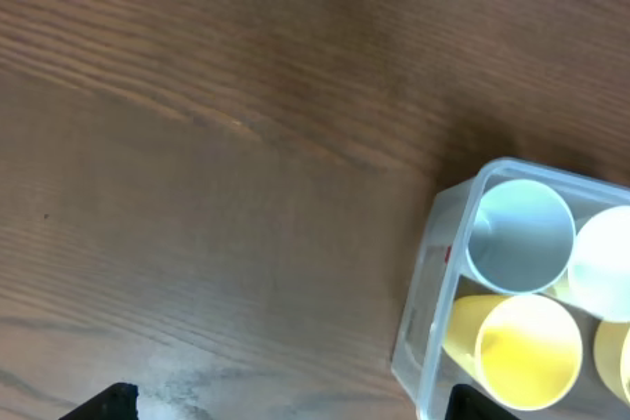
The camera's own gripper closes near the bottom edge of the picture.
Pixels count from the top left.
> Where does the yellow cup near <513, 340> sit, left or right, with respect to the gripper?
Right
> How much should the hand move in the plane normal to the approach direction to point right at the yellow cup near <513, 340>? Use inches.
Right: 6.6 inches / down: 5.2 inches
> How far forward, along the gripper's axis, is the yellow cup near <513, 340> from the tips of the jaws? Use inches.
7.7 inches
